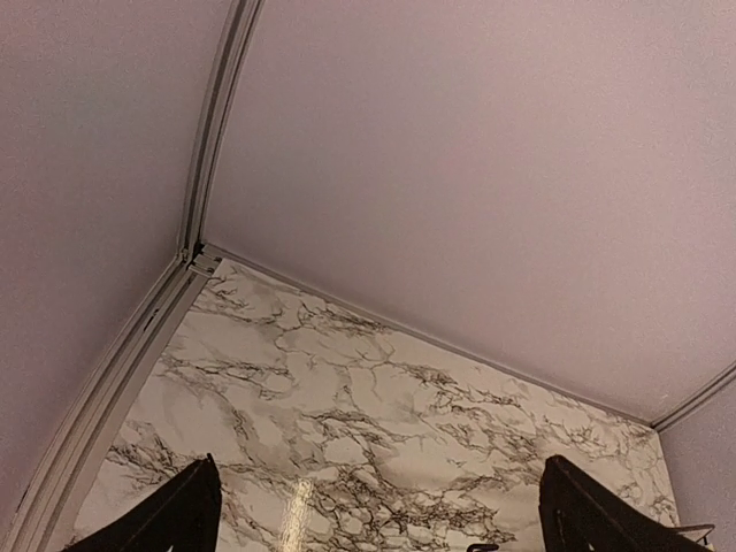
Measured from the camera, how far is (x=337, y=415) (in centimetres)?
49.8

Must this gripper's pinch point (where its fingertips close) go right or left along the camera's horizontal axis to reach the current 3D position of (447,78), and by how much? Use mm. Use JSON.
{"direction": "right", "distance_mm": 87}

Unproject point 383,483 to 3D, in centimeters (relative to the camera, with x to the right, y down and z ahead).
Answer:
(1.1, 25.6, 45.3)

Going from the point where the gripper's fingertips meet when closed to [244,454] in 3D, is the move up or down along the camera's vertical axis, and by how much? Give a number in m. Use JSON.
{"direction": "down", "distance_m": 0.147}

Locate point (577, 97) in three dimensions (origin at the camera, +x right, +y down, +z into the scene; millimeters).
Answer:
(254, -234, 403)

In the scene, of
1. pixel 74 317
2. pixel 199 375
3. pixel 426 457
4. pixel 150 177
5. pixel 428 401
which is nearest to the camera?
pixel 74 317

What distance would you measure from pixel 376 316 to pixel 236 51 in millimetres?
466

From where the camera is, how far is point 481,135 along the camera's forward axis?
461mm

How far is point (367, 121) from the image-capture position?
46.9 cm

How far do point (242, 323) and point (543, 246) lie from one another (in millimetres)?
461

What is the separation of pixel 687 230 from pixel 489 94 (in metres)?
0.398

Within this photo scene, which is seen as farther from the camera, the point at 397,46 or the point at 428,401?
the point at 428,401

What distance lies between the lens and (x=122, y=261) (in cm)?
40.3

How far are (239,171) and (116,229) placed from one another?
219 mm

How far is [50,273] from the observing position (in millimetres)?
257

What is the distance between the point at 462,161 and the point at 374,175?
0.121 m

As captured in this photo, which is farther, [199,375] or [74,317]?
[199,375]

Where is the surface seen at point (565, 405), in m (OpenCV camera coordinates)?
(0.391, 0.250, 0.708)

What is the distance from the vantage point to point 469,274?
60.2 centimetres

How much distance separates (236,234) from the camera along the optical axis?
605mm

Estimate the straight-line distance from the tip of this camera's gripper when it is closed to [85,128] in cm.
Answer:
32.6

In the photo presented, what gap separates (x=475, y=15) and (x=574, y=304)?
482mm

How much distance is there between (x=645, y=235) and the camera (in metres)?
0.507

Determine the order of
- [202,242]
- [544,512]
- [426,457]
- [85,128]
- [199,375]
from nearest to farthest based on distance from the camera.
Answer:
1. [544,512]
2. [85,128]
3. [199,375]
4. [426,457]
5. [202,242]

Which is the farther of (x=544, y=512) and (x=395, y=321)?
(x=395, y=321)

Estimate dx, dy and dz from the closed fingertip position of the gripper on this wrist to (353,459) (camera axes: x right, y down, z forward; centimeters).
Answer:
(-2.9, 17.1, 36.8)

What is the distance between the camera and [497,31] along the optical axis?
373 mm
